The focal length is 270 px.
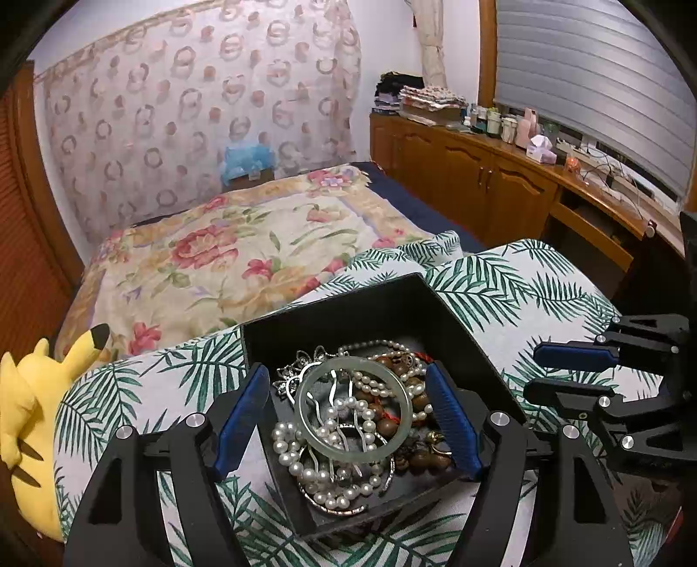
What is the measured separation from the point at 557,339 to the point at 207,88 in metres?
2.00

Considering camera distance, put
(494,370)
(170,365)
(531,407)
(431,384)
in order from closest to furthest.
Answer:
1. (431,384)
2. (494,370)
3. (531,407)
4. (170,365)

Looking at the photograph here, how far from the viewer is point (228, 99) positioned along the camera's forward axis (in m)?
1.27

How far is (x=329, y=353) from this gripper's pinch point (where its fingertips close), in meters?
0.07

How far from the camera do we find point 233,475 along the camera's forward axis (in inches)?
5.43

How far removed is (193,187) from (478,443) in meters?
2.01

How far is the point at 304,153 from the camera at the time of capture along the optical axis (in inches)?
68.51

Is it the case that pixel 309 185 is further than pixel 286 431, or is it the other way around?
pixel 309 185

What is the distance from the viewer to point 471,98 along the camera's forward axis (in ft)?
4.29

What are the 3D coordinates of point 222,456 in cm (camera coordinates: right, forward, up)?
(-3.7, 6.3, -4.7)

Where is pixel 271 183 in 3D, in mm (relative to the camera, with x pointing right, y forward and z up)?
(-366, 1158, 540)

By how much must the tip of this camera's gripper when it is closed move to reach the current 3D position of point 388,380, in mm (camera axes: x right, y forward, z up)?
(27, 37, -19)

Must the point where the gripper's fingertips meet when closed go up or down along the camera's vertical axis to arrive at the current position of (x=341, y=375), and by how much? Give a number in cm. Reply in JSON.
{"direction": "down", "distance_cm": 2.0}

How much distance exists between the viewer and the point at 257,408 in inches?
3.87

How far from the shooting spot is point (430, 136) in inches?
52.99

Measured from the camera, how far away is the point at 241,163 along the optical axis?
5.072ft

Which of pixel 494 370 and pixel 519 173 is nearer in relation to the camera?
pixel 494 370

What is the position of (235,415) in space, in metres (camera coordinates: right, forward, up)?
(-0.039, 0.080, -0.041)

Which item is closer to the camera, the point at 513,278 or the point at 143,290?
the point at 513,278

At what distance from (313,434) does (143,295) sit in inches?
32.43

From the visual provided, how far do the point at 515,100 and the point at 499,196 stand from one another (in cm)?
79.7

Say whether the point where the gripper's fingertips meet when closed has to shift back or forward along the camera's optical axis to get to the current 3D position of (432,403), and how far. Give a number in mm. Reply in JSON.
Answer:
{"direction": "back", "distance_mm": 27}

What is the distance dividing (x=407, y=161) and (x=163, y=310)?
5.479 ft

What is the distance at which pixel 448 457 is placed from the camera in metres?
0.14

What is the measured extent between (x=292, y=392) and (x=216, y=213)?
1070mm

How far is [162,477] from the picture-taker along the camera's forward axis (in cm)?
12.7

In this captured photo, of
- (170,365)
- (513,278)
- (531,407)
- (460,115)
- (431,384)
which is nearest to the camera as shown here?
(431,384)
